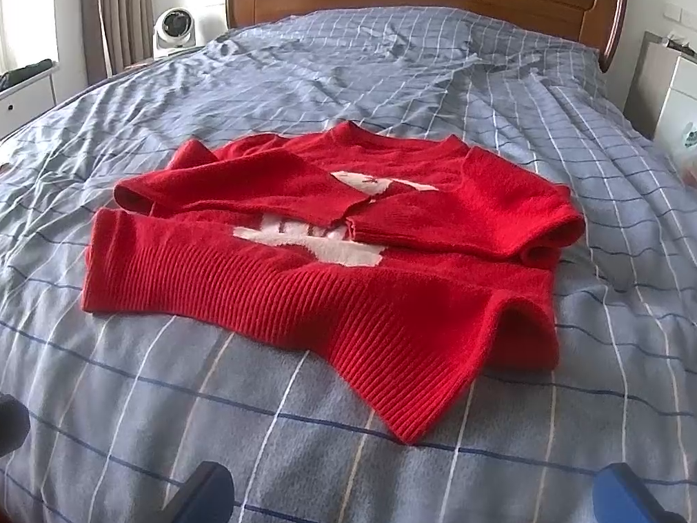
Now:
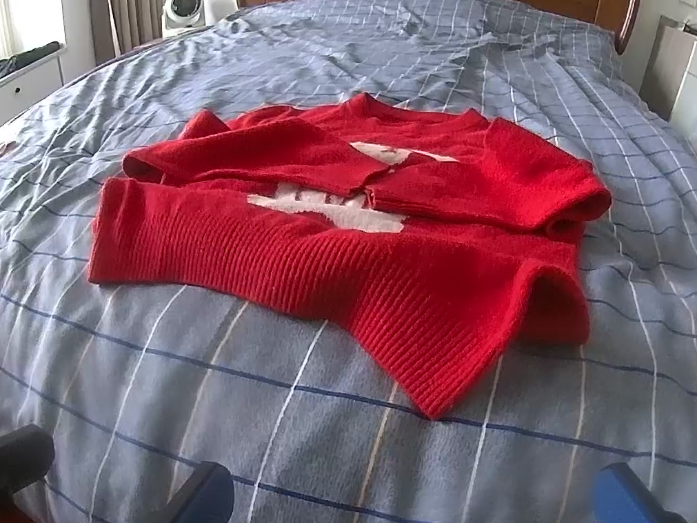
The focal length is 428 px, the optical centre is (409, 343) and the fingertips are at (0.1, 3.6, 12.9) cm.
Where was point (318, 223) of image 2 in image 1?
[299, 257]
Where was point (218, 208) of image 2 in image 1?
[205, 241]
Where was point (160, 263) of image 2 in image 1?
[150, 295]
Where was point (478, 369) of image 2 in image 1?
[450, 396]
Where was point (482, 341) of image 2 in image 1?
[453, 370]
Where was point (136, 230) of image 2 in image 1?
[127, 261]
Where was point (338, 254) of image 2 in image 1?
[317, 289]
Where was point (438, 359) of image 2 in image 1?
[412, 388]
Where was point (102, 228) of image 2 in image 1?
[94, 260]
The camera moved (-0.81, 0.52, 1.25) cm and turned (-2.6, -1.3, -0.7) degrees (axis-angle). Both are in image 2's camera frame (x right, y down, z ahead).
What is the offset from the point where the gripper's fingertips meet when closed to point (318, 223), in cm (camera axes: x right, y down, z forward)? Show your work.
In image 1: (299, 257)
Lens distortion: too large to triangulate
Estimated depth ≈ 24.8 cm
Right of the camera ≈ -5.6 cm
Down from the camera ≈ -7.3 cm
Offset = (right, down, depth) - fingertips = (-5.6, -7.3, 24.8) - (0.1, 3.6, 12.9) = (-5.7, -10.9, 11.9) cm
Between the fingers? no
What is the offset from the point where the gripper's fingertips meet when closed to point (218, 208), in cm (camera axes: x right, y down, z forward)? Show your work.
In image 1: (205, 241)
Lens distortion: too large to triangulate
Estimated depth ≈ 24.4 cm
Right of the camera ≈ -12.2 cm
Down from the camera ≈ -8.7 cm
Offset = (right, down, depth) - fingertips = (-12.2, -8.7, 24.4) - (0.1, 3.6, 12.9) = (-12.3, -12.3, 11.5) cm
Between the fingers? no
